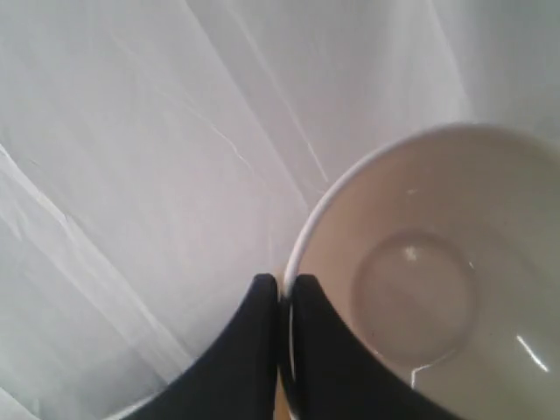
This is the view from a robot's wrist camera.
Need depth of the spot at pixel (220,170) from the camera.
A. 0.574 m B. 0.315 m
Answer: A
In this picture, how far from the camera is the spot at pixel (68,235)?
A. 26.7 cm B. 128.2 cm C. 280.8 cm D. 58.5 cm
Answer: D
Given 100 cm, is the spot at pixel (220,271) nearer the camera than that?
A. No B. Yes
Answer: B
